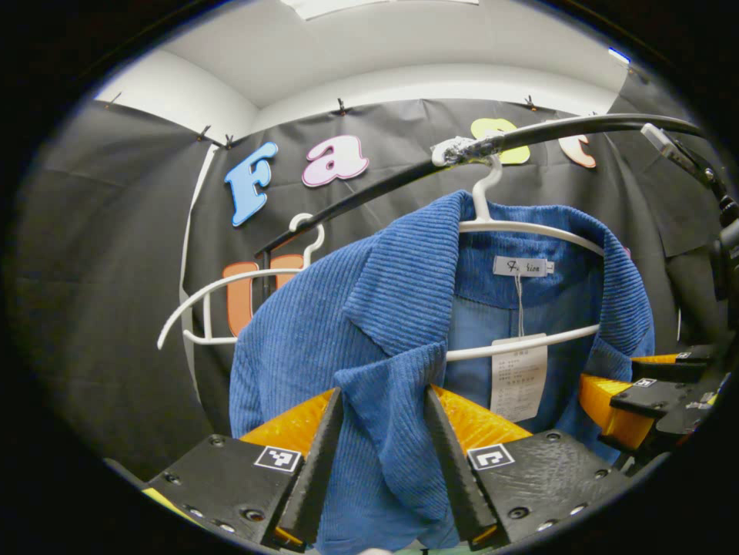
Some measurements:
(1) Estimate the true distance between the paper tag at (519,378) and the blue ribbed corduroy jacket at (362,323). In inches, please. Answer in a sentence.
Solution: From the paper tag at (519,378) to the blue ribbed corduroy jacket at (362,323) it is 5.0 in.
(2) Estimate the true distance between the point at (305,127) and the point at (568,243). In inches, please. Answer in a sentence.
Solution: From the point at (305,127) to the point at (568,243) it is 37.4 in.
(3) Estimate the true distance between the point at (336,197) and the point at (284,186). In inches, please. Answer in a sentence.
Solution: From the point at (336,197) to the point at (284,186) it is 7.8 in.
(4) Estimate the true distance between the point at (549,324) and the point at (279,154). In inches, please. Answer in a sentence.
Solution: From the point at (549,324) to the point at (279,154) it is 36.5 in.
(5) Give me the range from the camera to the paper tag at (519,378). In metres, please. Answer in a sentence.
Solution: The distance between the lens and the paper tag at (519,378) is 0.143 m.
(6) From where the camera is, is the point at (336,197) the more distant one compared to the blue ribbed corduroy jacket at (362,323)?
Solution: Yes.
